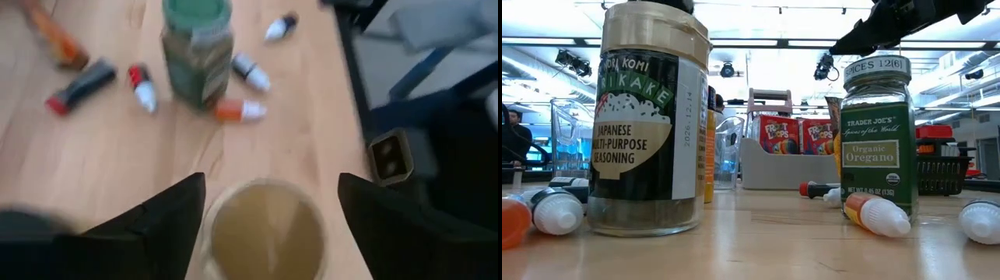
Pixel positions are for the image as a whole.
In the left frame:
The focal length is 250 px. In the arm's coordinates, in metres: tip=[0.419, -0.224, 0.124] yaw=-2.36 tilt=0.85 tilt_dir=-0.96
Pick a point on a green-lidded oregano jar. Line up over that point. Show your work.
Green-lidded oregano jar: pixel (196, 48)
Spot straight below the gripper: (266, 195)
Error right in the picture ≈ -0.044 m
Error up in the picture ≈ 0.102 m
Picture right, in the arm's axes = (cos(yaw), sin(yaw)) = (cos(-2.36), sin(-2.36)) = (-0.710, -0.704)
Picture up, in the arm's axes = (-sin(yaw), cos(yaw)) = (0.704, -0.710)
Move = error right · picture right + error up · picture up = -0.044 · (-0.710, -0.704) + 0.102 · (0.704, -0.710) = (0.103, -0.041) m
Target = tip + move = (0.419, -0.224) + (0.103, -0.041) = (0.522, -0.265) m
Length of the move = √(0.103² + (-0.041)²) = 0.111 m
Lined up before the move (within 0.02 m)? 0.111 ≥ 0.02, so no
